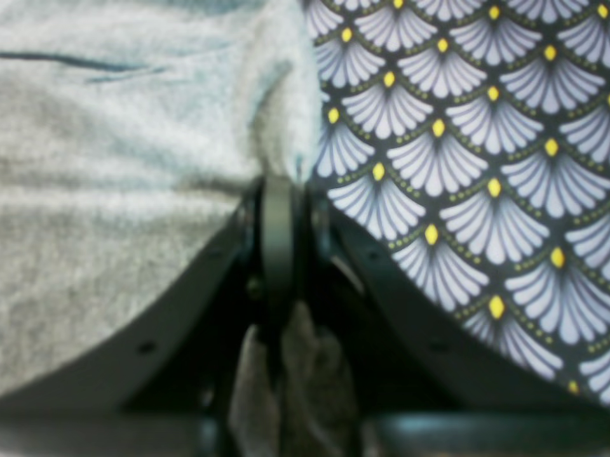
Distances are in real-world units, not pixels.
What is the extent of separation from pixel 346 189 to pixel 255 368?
6.6 centimetres

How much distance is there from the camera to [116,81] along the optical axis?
12.8 centimetres

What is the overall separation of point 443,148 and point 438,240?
1.38 inches

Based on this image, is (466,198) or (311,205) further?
(466,198)

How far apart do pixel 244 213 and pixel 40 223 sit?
7.0 cm

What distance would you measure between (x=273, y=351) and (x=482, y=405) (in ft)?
0.200

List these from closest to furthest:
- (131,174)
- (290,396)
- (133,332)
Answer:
(133,332)
(290,396)
(131,174)

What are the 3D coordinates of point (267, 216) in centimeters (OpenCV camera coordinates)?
(-1.0, -0.3, 9.7)

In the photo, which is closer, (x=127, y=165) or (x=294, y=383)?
(x=294, y=383)

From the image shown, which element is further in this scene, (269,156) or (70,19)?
(70,19)

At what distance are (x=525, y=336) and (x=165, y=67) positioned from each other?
0.504 feet

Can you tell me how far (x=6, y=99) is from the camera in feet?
0.418

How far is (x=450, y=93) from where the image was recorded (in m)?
0.134

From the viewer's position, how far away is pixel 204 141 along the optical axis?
0.391 ft

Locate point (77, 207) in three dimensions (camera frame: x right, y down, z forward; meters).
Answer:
(-0.074, -0.007, 0.111)

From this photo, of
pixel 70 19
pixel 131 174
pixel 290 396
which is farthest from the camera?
pixel 70 19

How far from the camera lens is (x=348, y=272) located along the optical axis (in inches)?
3.18

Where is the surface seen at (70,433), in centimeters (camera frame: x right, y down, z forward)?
(-2.6, 2.2, 3.7)

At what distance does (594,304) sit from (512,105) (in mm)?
74

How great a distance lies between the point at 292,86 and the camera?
12.2 cm

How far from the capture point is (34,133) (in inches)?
4.70

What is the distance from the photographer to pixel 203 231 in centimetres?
11.0

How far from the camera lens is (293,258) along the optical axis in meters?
0.098
